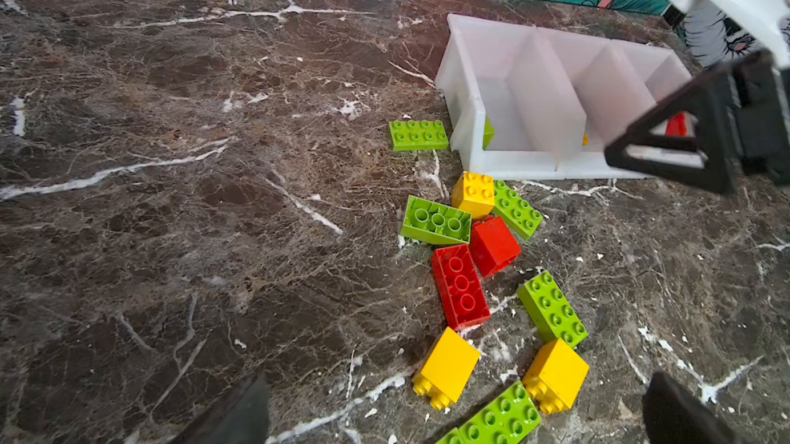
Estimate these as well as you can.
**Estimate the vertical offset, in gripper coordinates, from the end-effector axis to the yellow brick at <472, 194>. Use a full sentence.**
In gripper coordinates, the vertical correction needed to align with the yellow brick at <472, 194> is 9.2cm down.

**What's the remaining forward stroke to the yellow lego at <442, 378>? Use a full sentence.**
Along the tool axis, the yellow lego at <442, 378> sits beyond the tool tip by 12.5cm.

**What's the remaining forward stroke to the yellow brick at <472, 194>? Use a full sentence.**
Along the tool axis, the yellow brick at <472, 194> sits beyond the tool tip by 25.6cm.

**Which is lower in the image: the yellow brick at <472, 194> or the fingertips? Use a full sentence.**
In the image, the fingertips appear lower than the yellow brick at <472, 194>.

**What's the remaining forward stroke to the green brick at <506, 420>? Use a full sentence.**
Along the tool axis, the green brick at <506, 420> sits beyond the tool tip by 12.3cm.

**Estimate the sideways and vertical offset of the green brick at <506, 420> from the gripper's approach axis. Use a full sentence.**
The alignment correction needed for the green brick at <506, 420> in the gripper frame is 4.4cm right and 20.3cm down.

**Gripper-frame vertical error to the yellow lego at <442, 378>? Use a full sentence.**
The up/down move of the end effector in its own frame that lines it up with the yellow lego at <442, 378> is 16.0cm down.

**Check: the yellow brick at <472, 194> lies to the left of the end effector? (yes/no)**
no

